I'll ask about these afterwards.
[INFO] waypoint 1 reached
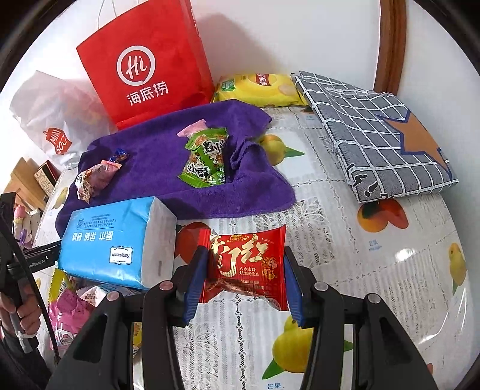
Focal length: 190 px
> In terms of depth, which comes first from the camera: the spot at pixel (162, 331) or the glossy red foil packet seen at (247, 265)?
The spot at pixel (162, 331)
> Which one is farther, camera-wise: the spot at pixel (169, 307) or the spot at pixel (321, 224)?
The spot at pixel (321, 224)
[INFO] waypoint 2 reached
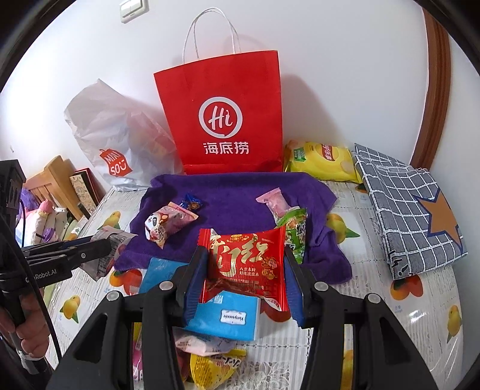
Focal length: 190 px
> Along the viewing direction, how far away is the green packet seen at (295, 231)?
0.246 m
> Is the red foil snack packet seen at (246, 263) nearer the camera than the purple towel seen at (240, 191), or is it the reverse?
The red foil snack packet
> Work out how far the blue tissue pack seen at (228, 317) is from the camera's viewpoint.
0.169 m
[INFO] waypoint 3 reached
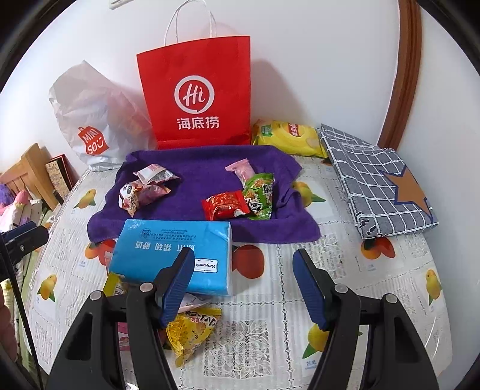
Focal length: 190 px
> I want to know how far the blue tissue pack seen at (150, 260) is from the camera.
0.187 m
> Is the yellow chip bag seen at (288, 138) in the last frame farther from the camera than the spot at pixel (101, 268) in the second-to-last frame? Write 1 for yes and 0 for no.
1
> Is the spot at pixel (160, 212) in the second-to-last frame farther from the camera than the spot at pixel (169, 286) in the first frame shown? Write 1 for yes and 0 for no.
1
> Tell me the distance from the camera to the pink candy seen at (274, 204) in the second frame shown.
0.322 m
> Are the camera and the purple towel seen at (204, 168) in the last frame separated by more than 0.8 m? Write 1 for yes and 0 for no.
0
